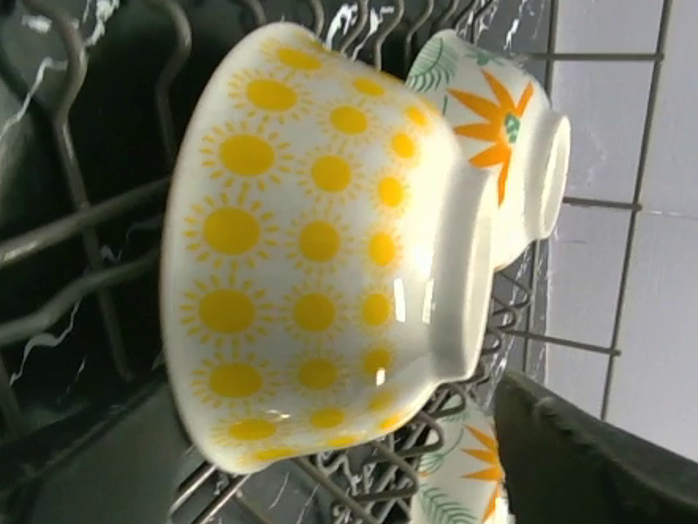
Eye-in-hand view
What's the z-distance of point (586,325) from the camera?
~75.0 centimetres
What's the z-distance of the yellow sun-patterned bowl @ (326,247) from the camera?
~11.7 centimetres
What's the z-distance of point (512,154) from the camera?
~22.2 centimetres
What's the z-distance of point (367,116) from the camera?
~12.5 centimetres
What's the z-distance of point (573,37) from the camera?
~55.5 centimetres
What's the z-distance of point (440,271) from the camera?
~12.5 centimetres
